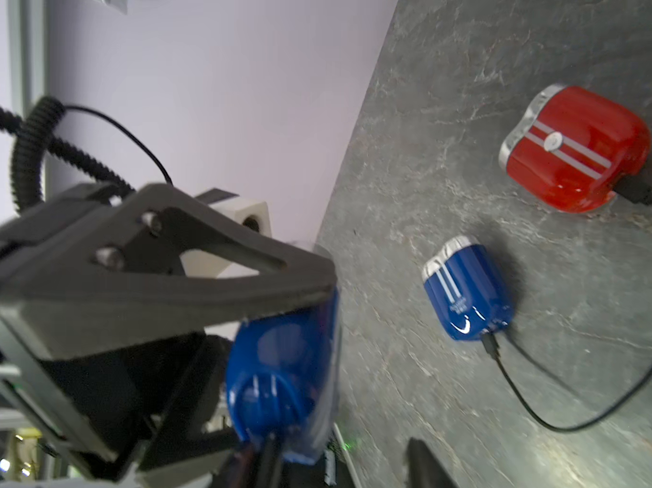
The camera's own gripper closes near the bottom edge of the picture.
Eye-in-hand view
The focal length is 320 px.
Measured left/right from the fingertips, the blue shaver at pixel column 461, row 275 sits 9.5cm to the right.
